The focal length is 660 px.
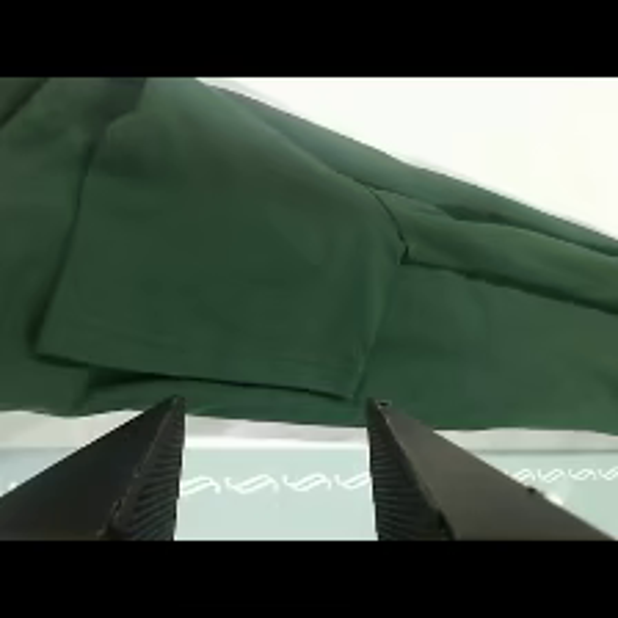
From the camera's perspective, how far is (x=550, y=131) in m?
0.502

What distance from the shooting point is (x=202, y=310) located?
1.100 feet

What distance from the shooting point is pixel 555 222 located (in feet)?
1.590

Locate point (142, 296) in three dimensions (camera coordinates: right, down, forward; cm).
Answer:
(-7.1, -1.1, 32.2)

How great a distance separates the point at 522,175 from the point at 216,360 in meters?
0.282

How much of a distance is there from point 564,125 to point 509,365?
0.206 meters

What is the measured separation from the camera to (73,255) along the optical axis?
0.305 metres

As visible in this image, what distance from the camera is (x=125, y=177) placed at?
319mm

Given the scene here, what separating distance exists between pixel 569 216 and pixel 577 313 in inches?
3.15

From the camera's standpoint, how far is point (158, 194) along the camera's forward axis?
0.326m

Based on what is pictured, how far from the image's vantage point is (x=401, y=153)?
0.422 m

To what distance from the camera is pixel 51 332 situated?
0.297m

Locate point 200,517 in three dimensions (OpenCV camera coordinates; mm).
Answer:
(-44, 99, 332)

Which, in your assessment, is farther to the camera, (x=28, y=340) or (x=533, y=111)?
(x=533, y=111)

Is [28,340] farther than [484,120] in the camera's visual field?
No

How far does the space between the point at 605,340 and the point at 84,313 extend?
376 millimetres

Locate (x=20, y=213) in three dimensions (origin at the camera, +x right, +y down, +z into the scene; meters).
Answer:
(-0.119, -0.047, 0.296)

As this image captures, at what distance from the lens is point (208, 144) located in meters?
0.335

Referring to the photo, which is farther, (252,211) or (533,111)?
(533,111)

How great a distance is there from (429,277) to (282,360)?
0.114 metres
